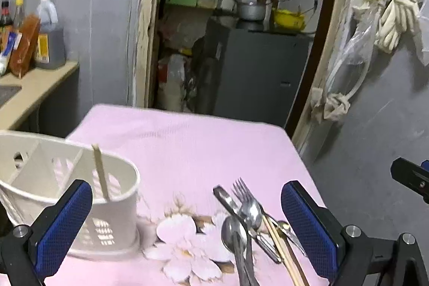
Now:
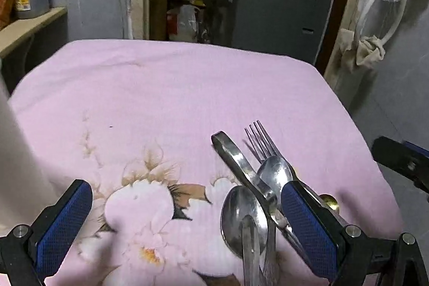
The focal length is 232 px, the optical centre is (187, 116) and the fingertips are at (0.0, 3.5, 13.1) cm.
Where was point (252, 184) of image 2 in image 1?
[237, 214]
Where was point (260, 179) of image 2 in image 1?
[241, 212]
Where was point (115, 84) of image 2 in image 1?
[143, 151]
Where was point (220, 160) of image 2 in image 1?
[218, 202]
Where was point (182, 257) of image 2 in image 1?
[203, 252]
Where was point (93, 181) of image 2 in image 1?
[146, 216]
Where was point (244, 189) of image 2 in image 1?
[233, 218]
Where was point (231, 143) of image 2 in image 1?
[224, 191]
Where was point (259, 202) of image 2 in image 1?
[242, 224]
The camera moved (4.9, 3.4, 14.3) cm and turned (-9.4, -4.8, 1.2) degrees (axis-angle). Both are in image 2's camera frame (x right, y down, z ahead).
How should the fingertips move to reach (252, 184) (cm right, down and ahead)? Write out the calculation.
Same point in image 1: (237, 214)
Lens distortion: too large to triangulate
Estimated depth ≈ 17.3 cm
Right of the camera ≈ 5.2 cm
Down from the camera ≈ 5.4 cm
Offset = (right, down, depth) - fingertips = (5.2, 5.4, 17.3) - (0.0, 3.5, 13.1) = (5.2, 1.9, 4.2) cm
Would the fingertips close on that exact spot? no
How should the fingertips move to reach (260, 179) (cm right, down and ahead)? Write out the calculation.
Same point in image 1: (241, 212)
Lens distortion: too large to triangulate
Estimated depth ≈ 17.6 cm
Right of the camera ≈ 5.9 cm
Down from the camera ≈ 5.1 cm
Offset = (right, down, depth) - fingertips = (5.9, 5.1, 17.6) - (0.0, 3.5, 13.1) = (5.9, 1.6, 4.5) cm
Would the fingertips close on that exact spot? no
